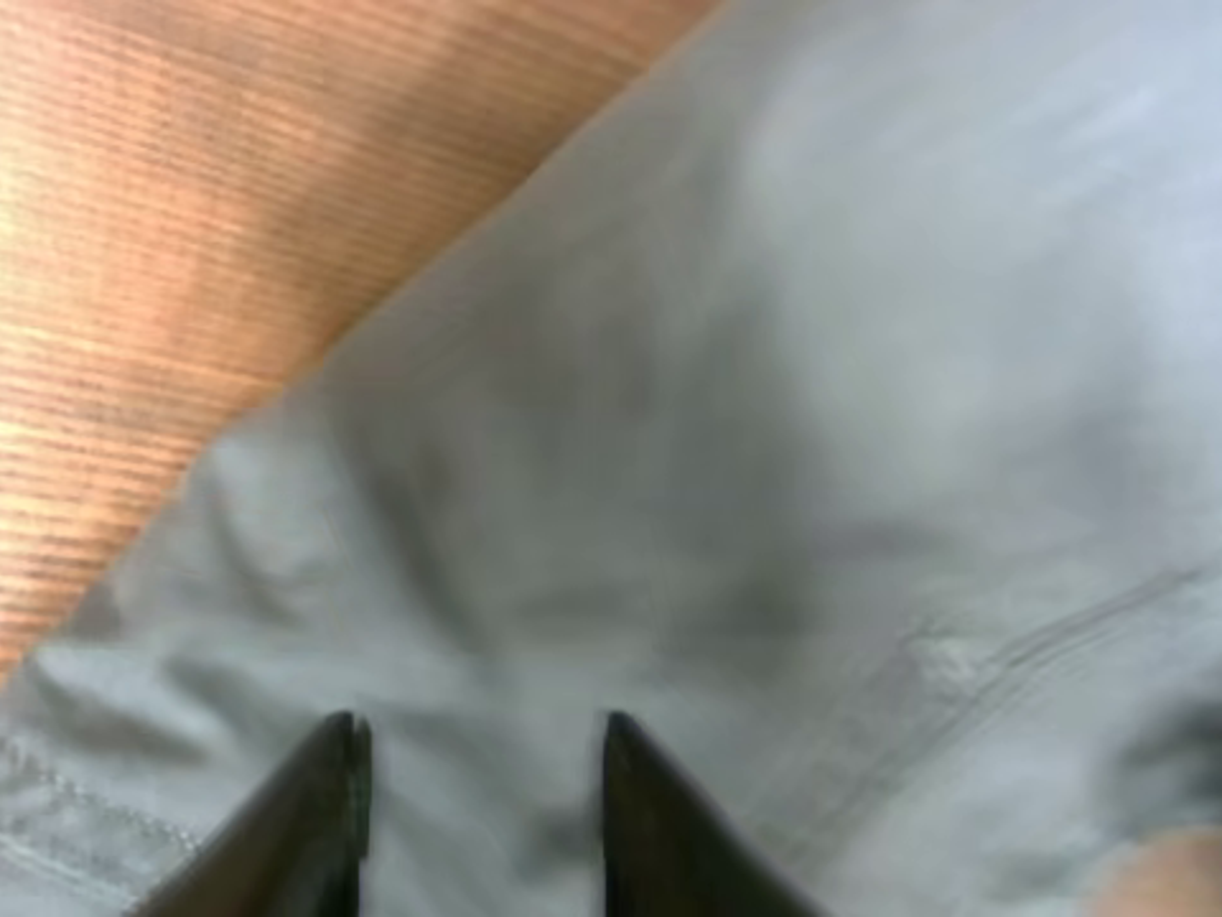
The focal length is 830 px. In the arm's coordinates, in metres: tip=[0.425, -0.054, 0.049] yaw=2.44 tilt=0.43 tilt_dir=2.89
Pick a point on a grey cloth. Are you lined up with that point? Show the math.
Grey cloth: at (795, 462)
Spot straight below the gripper: (363, 575)
Gap right in the picture ≈ 0.096 m
Gap up in the picture ≈ 0.010 m
Picture right, in the arm's axes = (cos(yaw), sin(yaw)) = (cos(2.44), sin(2.44)) = (-0.764, 0.645)
Picture up, in the arm's axes = (-sin(yaw), cos(yaw)) = (-0.645, -0.764)
Move = gap right * picture right + gap up * picture up = 0.096 * (-0.764, 0.645) + 0.010 * (-0.645, -0.764) = (-0.080, 0.054) m
Goal = tip + move = (0.425, -0.054) + (-0.080, 0.054) = (0.345, 0.000) m
Distance to move = sqrt((-0.080)^2 + 0.054^2) = 0.097 m
Lined up (within 0.02 m)? 0.097 >= 0.02, so no
